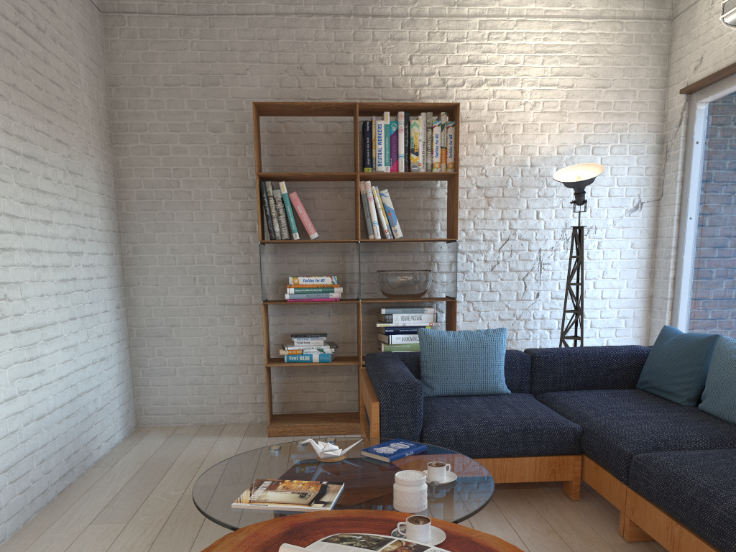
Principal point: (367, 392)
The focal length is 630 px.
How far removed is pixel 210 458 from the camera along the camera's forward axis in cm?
389

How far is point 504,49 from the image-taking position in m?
4.36

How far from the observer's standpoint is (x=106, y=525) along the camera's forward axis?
114 inches

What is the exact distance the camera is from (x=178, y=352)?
15.1ft

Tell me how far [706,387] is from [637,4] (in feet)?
9.63

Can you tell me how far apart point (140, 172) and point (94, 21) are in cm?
92

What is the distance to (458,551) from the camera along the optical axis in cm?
161

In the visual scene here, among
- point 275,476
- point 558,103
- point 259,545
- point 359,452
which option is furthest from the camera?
point 558,103

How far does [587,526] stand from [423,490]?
1237mm

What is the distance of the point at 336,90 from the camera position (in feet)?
14.2

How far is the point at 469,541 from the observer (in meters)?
1.66

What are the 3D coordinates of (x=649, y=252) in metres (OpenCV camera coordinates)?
(2.12, -1.05, 4.71)

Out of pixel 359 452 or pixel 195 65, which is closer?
pixel 359 452

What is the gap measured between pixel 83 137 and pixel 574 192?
10.9ft

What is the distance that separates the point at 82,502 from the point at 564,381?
2.79 meters

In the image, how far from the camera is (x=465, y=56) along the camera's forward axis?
14.3 feet

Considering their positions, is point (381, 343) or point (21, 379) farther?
point (381, 343)

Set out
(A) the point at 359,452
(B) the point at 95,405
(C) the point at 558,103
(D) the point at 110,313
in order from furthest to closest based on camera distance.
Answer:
(C) the point at 558,103 > (D) the point at 110,313 > (B) the point at 95,405 > (A) the point at 359,452

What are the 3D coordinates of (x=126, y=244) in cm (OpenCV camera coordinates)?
(-171, -105, 444)

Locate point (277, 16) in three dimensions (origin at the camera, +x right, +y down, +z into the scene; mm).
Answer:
(-612, -2531, 4218)

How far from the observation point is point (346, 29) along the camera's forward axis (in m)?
4.26

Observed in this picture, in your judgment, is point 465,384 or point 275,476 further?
point 465,384

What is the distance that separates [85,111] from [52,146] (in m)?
0.64
